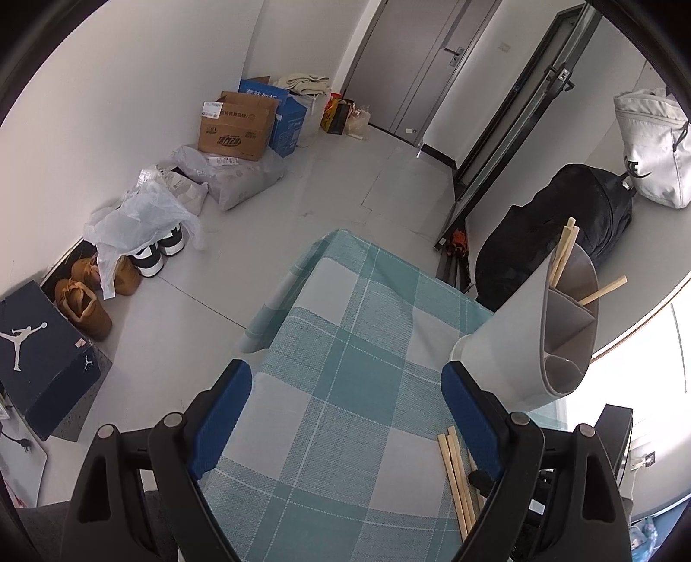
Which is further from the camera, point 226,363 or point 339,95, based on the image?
point 339,95

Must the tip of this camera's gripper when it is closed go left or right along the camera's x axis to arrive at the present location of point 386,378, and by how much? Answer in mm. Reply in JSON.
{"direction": "right", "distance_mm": 39}

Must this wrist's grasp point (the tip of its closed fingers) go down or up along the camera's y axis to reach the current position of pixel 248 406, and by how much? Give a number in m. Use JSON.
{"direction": "down", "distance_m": 0.047}

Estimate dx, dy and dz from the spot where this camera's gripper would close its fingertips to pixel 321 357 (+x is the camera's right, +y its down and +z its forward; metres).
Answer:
(-0.020, 0.018, 0.091)

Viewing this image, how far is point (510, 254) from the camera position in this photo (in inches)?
20.64

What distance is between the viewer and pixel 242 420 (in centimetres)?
16.7

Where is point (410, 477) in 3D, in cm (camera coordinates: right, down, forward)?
(5.6, 15.4, 18.2)

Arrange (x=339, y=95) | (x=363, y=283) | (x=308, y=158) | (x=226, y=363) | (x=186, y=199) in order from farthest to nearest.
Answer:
(x=339, y=95)
(x=308, y=158)
(x=186, y=199)
(x=226, y=363)
(x=363, y=283)

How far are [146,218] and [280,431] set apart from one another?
68.6 centimetres

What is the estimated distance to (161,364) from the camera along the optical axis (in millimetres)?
513

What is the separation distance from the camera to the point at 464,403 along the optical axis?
0.284ft

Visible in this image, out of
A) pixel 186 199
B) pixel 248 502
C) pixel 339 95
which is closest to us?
pixel 248 502

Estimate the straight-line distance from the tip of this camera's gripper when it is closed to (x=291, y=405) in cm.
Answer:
8.5

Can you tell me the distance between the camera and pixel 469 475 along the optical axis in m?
0.192

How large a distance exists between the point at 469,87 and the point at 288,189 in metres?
1.853

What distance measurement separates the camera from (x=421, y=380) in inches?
9.62

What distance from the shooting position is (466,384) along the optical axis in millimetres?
91

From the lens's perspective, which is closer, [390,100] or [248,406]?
[248,406]

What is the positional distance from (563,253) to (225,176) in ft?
3.036

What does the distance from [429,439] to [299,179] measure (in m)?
1.153

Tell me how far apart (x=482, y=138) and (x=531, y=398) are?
7.125 ft

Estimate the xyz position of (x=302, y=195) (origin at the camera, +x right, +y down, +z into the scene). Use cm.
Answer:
(-17.7, -41.8, 105.0)

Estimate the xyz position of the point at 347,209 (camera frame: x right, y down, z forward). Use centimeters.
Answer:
(1.3, -36.7, 110.0)

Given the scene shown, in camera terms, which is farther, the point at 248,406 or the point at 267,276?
the point at 267,276

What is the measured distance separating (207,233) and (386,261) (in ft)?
2.240

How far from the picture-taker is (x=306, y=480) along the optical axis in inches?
6.20

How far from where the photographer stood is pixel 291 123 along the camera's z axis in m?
1.015
